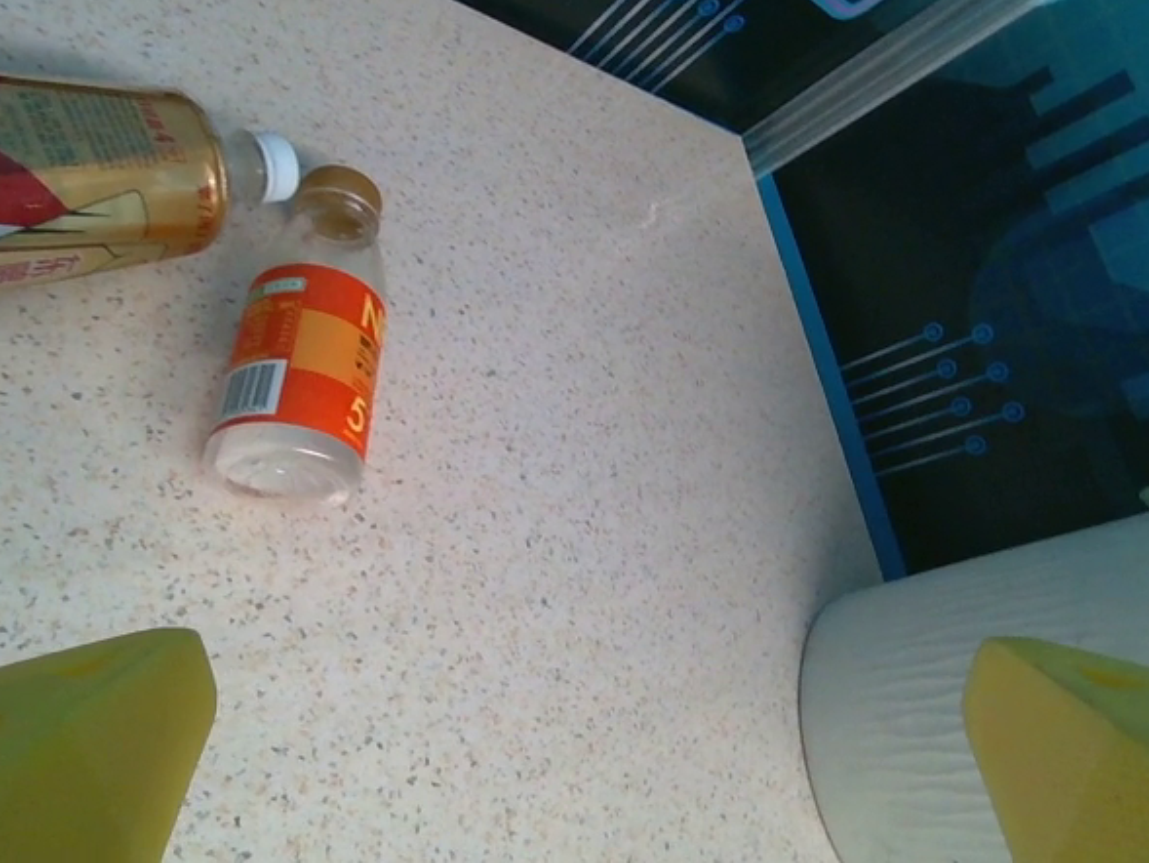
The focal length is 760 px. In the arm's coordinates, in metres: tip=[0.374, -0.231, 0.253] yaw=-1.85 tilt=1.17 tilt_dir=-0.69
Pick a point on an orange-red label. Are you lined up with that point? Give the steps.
Orange-red label: at (305, 364)
Where the gripper would land if lowered straight down: (81, 767)
Offset right in the picture: about 0.019 m
Offset up in the picture: about 0.136 m
Picture right, in the arm's axes = (cos(yaw), sin(yaw)) = (cos(-1.85), sin(-1.85)) = (-0.276, -0.961)
Picture up, in the arm's axes = (-sin(yaw), cos(yaw)) = (0.961, -0.276)
Move = offset right * picture right + offset up * picture up = 0.019 * (-0.276, -0.961) + 0.136 * (0.961, -0.276) = (0.125, -0.056) m
Target = tip + move = (0.374, -0.231) + (0.125, -0.056) = (0.499, -0.287) m
Distance to move = sqrt(0.125^2 + (-0.056)^2) = 0.137 m
Lined up (within 0.02 m)? 0.137 >= 0.02, so no
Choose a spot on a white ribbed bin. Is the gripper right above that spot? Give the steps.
White ribbed bin: at (1114, 588)
Where the gripper would land if lowered straight down: (81, 767)
Offset right in the picture: about 0.414 m
Offset up in the picture: about 0.100 m
Picture right, in the arm's axes = (cos(yaw), sin(yaw)) = (cos(-1.85), sin(-1.85)) = (-0.276, -0.961)
Picture up, in the arm's axes = (-sin(yaw), cos(yaw)) = (0.961, -0.276)
Move = offset right * picture right + offset up * picture up = 0.414 * (-0.276, -0.961) + 0.100 * (0.961, -0.276) = (-0.018, -0.425) m
Target = tip + move = (0.374, -0.231) + (-0.018, -0.425) = (0.356, -0.656) m
Distance to move = sqrt((-0.018)^2 + (-0.425)^2) = 0.425 m
Lined up (within 0.02 m)? 0.425 >= 0.02, so no
